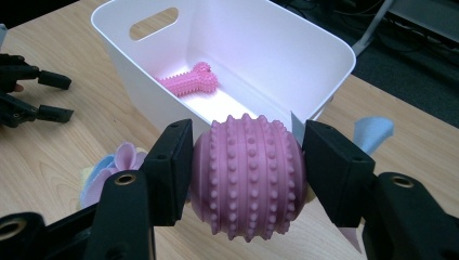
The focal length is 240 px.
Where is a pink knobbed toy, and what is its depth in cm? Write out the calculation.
Position in the image: (249, 185)
Edge pixels: (193, 172), (306, 183)
Apparent size = √((306 − 193)² + (183 − 172)²) = 114 px
Actual size ≈ 4.1 cm
Depth = focal length × actual size / apparent size = 240 × 4.1 / 114 = 8.6 cm
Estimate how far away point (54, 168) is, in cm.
31.1
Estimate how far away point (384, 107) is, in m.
0.401
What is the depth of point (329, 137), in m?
0.080
